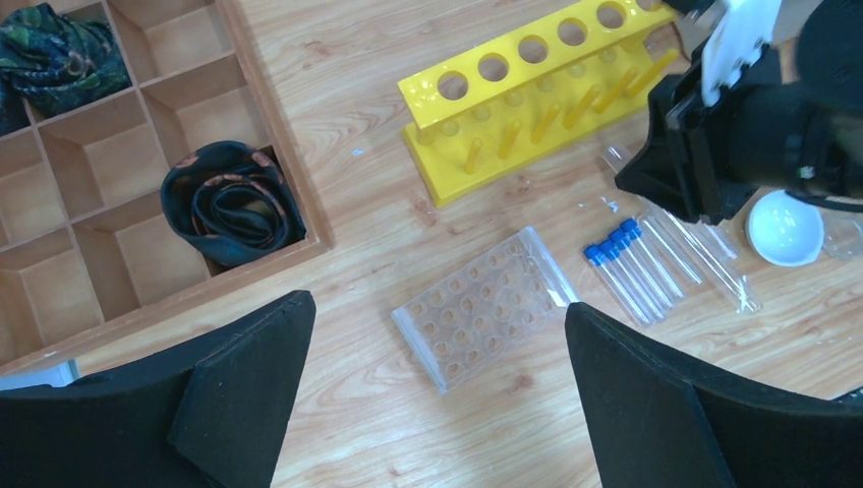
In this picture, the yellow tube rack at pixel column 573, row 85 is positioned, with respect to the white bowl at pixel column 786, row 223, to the left.
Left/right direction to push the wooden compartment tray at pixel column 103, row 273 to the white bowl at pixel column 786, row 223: right.
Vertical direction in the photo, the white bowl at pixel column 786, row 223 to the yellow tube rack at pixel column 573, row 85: up.
